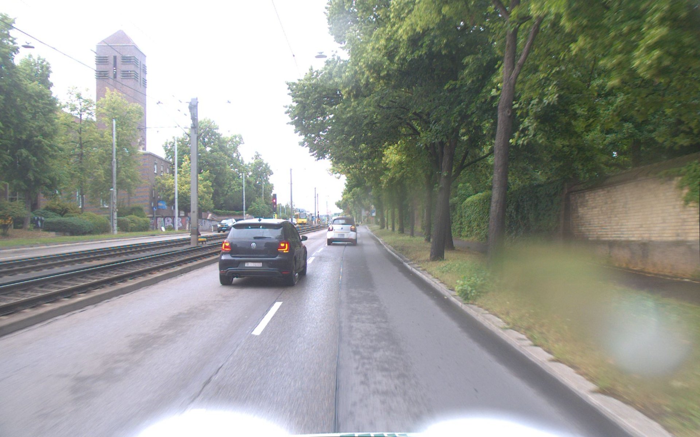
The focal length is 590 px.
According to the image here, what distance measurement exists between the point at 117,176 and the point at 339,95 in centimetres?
4956

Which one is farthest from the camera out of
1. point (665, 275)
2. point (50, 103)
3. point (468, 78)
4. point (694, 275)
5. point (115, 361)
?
point (50, 103)

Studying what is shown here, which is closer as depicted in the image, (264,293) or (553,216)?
(264,293)

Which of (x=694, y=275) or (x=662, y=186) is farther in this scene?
(x=662, y=186)

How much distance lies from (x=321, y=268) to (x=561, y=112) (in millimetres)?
8083

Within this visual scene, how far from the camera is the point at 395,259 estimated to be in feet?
69.2

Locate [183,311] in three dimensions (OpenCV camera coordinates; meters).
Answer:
(-2.73, 1.47, 9.34)

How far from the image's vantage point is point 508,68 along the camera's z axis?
440 inches

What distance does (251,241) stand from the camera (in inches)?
473

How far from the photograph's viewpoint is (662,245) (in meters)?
14.7

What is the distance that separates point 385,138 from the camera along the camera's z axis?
72.3ft

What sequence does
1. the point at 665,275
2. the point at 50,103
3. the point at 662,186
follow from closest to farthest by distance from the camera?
the point at 665,275
the point at 662,186
the point at 50,103

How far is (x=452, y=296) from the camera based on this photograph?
1138 centimetres

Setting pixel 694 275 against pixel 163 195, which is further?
pixel 163 195

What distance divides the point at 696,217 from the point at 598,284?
373 centimetres

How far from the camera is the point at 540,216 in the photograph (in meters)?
23.4

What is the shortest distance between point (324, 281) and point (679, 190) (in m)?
8.70

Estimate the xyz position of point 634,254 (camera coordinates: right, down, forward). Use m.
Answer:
(7.62, 1.03, 16.09)

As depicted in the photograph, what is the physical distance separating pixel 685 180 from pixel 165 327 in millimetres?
11799

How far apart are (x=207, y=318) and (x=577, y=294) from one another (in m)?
5.61

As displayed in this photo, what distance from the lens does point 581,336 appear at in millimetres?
6774

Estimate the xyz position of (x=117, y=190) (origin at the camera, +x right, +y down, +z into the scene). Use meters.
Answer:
(-25.65, -2.51, 63.42)

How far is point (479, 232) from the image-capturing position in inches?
1325
